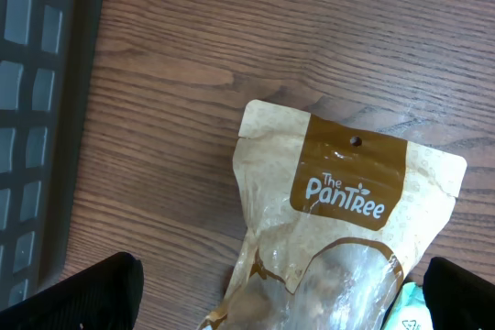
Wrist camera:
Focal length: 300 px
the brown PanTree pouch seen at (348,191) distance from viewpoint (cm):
18.2
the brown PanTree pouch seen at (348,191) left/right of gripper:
right
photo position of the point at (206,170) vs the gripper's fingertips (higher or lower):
higher
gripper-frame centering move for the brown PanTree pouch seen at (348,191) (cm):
right by 4.3 and down by 2.2
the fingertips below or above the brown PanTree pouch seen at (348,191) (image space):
below
